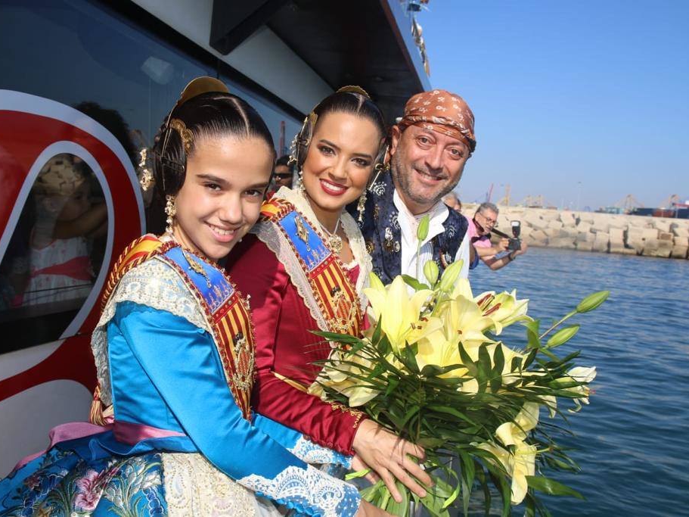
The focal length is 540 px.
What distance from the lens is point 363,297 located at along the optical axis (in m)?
1.95

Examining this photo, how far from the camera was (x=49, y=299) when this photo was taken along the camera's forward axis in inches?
82.7

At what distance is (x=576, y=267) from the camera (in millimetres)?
21913

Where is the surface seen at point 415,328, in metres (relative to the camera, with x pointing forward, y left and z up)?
(1.48, -0.20, -0.19)

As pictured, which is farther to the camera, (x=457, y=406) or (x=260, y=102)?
(x=260, y=102)

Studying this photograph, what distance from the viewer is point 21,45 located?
1805mm

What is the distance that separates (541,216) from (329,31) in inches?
1399

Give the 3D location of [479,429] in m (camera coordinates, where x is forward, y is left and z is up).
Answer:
(1.37, -0.34, -0.43)

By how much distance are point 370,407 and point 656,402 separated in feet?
21.3

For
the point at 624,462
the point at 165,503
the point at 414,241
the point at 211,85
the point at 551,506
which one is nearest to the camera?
the point at 165,503

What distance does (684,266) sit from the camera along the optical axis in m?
25.9

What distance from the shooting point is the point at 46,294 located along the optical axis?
209cm

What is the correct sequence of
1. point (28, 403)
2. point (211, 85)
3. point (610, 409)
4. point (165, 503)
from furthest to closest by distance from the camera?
point (610, 409) > point (28, 403) > point (211, 85) > point (165, 503)

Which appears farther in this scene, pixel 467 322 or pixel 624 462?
pixel 624 462

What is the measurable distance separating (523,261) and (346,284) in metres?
22.5

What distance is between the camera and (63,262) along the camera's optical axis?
7.06ft

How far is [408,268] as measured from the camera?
2583 millimetres

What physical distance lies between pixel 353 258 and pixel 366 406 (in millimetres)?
633

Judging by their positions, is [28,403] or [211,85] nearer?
[211,85]

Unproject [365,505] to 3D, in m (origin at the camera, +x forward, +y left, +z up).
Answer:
(1.47, -0.06, -0.67)

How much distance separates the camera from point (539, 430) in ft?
4.90

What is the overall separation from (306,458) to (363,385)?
32 centimetres

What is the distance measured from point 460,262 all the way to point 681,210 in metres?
73.6
